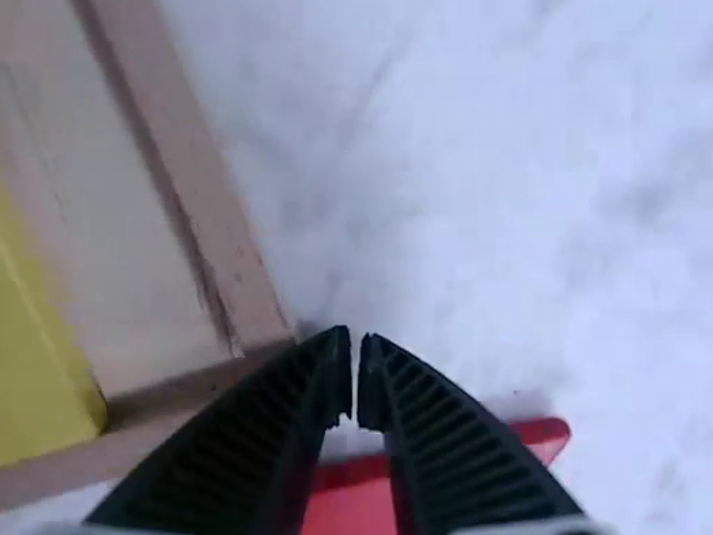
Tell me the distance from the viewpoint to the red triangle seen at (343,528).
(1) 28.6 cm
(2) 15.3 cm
2
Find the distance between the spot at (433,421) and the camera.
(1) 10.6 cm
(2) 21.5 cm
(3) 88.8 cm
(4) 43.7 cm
1
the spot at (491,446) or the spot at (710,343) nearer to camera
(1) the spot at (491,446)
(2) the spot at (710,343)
1
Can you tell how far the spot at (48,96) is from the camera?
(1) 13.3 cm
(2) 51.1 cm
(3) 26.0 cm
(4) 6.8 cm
1
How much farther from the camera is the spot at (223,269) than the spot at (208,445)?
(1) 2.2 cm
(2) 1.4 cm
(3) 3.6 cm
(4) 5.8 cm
3
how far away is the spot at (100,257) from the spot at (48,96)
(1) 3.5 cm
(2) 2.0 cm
1
